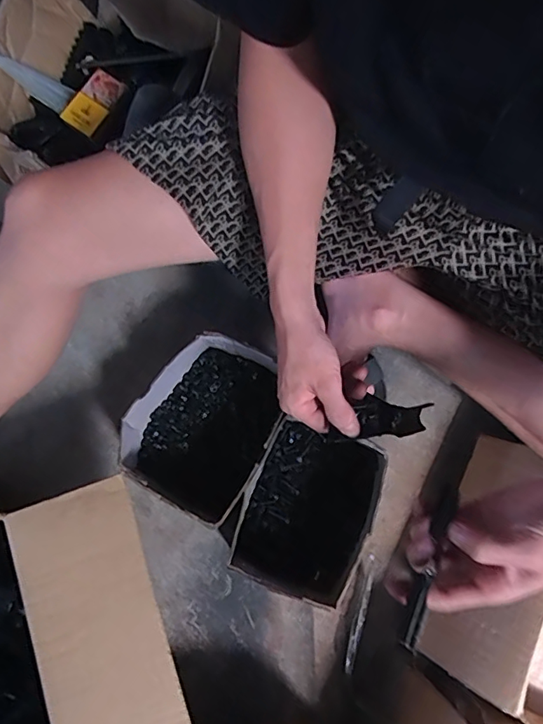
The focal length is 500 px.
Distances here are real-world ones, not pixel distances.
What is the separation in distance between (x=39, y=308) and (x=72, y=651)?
35.0cm

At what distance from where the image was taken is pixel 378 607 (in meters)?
0.623

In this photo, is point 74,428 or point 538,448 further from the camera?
point 74,428

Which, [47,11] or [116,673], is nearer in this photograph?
[116,673]

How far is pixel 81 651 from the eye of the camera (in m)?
0.502

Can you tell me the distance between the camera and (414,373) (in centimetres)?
68.9

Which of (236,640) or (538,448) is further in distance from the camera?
(236,640)

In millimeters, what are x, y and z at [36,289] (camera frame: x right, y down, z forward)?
(-240, -74, 509)

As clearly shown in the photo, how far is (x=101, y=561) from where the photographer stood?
0.516 metres

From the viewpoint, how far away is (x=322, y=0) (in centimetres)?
33.2

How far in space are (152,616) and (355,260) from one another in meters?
0.422

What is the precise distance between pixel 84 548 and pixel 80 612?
0.203 feet

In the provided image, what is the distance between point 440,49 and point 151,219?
11.40 inches

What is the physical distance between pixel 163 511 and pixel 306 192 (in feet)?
1.480

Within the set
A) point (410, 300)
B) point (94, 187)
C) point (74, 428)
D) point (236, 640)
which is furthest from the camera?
point (74, 428)

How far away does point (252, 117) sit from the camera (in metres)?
0.427

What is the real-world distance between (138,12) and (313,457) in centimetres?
70.2

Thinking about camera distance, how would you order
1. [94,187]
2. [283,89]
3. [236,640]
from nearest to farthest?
1. [283,89]
2. [94,187]
3. [236,640]

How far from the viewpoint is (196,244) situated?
52.7cm

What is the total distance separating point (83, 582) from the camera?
0.512 m

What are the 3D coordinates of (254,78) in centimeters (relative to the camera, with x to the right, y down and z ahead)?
(-1.5, -23.8, 41.9)

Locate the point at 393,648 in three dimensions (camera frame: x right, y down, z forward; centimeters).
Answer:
(15.4, 36.0, 62.7)

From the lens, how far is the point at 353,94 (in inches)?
16.06
